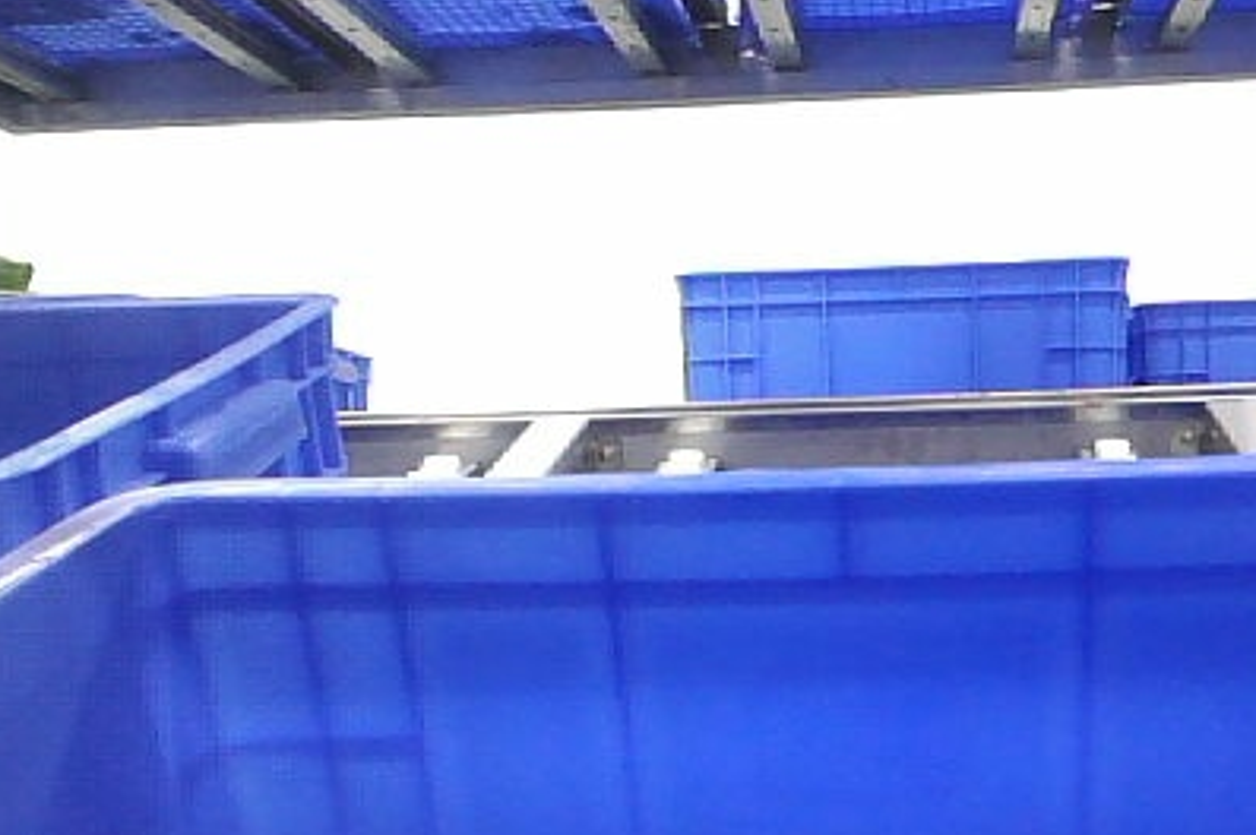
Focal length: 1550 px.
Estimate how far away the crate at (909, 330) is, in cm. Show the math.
Real span ≈ 42.3 cm
Edges: (683, 339), (1129, 322)
Span in the image = √((1129 − 683)² + (339 − 322)²) = 446 px
Depth = focal length × real span / span in the image = 1550 × 42.3 / 446 = 147.0 cm
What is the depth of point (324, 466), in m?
0.745
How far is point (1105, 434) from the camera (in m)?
1.117
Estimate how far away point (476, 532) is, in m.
0.453
